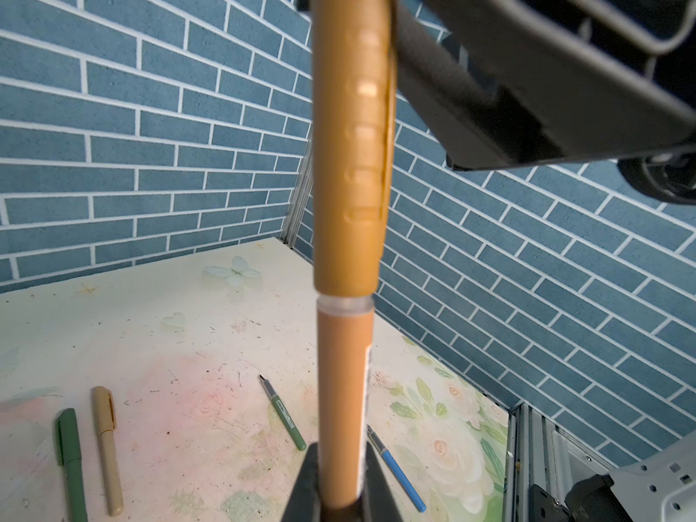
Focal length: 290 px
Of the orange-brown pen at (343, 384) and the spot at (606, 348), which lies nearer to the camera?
orange-brown pen at (343, 384)
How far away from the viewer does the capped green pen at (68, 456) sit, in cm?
26.9
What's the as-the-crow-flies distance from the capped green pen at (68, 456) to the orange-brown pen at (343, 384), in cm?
38.3
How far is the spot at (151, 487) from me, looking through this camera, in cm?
28.0
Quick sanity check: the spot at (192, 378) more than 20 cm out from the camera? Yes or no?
Yes.
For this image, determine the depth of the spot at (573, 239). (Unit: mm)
569
